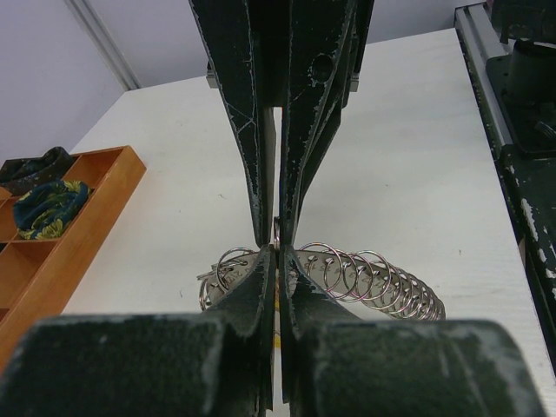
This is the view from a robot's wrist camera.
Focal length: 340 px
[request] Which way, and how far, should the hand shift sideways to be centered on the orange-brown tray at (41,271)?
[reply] Left by 9.9 inches.
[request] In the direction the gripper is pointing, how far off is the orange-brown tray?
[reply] Approximately 3.8 inches.
